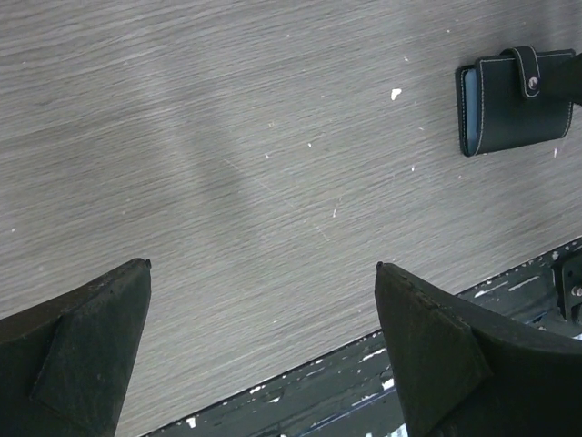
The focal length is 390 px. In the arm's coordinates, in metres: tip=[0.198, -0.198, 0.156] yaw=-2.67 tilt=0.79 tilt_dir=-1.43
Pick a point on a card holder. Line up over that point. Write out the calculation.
Card holder: pixel (513, 117)
Where the gripper would land: (203, 219)
Error right in the picture: about 0.255 m
Error up in the picture: about 0.080 m
Picture right, in the arm's axes = (cos(yaw), sin(yaw)) = (cos(-2.67), sin(-2.67)) = (-0.891, -0.454)
Picture up, in the arm's axes = (-sin(yaw), cos(yaw)) = (0.454, -0.891)
Move = error right * picture right + error up * picture up = 0.255 * (-0.891, -0.454) + 0.080 * (0.454, -0.891) = (-0.191, -0.187) m
Goal = tip + move = (0.198, -0.198) + (-0.191, -0.187) = (0.007, -0.385) m
Distance to move = sqrt((-0.191)^2 + (-0.187)^2) = 0.267 m
Lined up already (within 0.02 m)? 0.267 >= 0.02, so no
